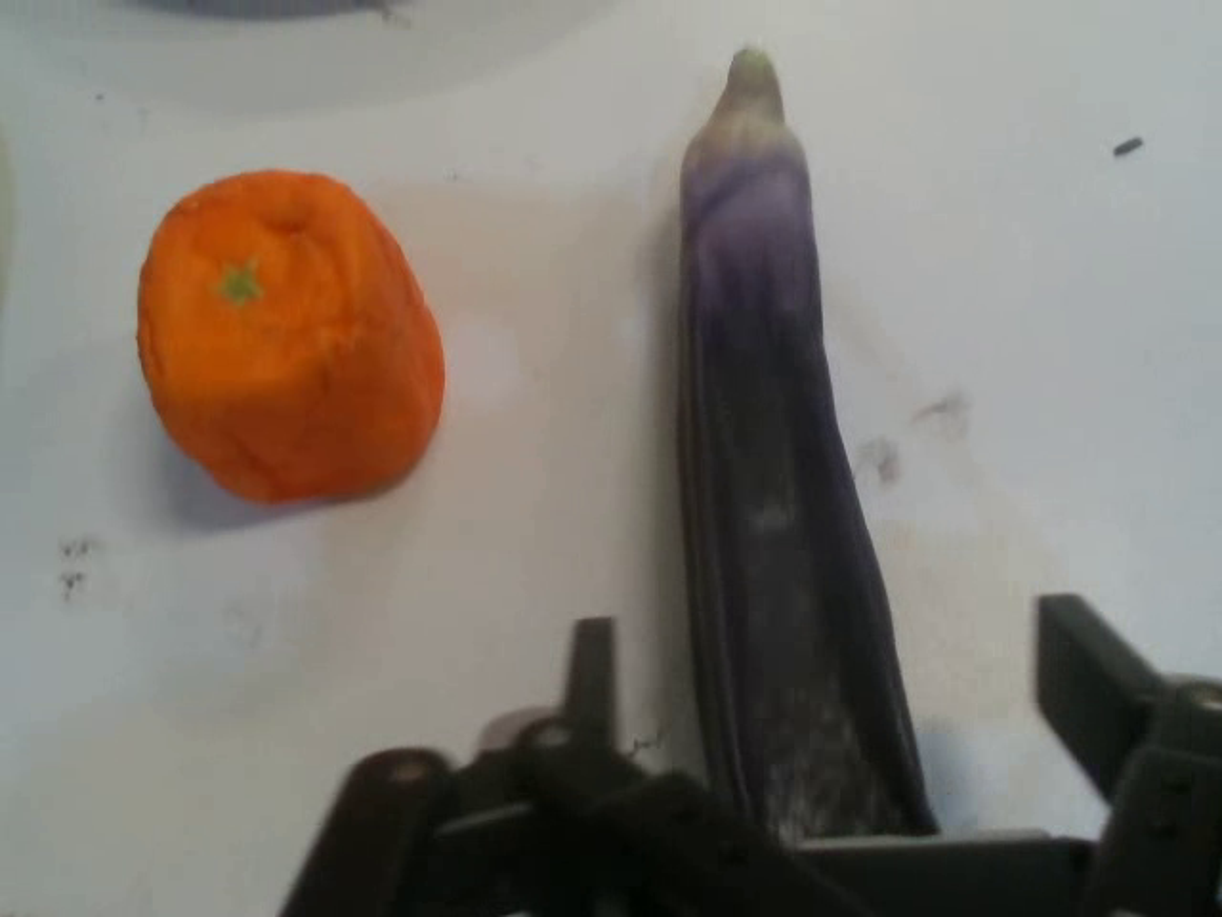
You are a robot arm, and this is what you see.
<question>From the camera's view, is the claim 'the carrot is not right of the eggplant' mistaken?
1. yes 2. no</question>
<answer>2</answer>
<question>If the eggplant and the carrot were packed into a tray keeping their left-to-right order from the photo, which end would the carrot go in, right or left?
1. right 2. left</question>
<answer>2</answer>
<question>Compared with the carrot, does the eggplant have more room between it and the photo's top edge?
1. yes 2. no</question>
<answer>1</answer>
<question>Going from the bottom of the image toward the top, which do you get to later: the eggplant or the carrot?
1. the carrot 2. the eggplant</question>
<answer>1</answer>
